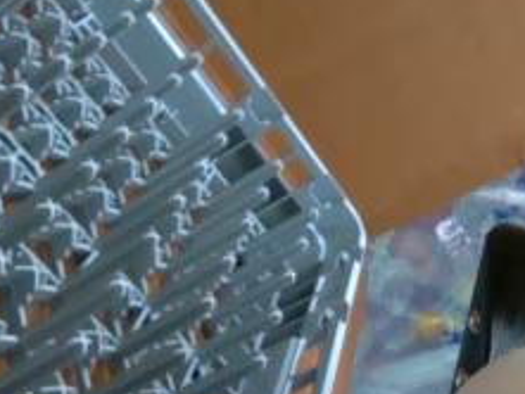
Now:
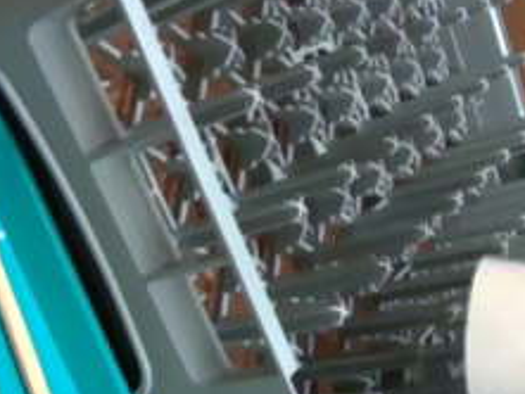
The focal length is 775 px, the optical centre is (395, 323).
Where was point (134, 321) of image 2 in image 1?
out of view
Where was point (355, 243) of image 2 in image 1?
[69, 311]
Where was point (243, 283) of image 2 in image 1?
out of view
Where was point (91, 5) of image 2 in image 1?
out of view
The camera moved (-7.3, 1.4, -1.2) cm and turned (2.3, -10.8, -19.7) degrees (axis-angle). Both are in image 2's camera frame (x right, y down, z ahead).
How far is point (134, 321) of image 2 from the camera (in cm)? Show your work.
Same point in image 1: out of view, so can't triangulate
Depth ≈ 33.2 cm
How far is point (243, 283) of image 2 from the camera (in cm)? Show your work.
Same point in image 1: out of view, so can't triangulate
Depth ≈ 30.0 cm
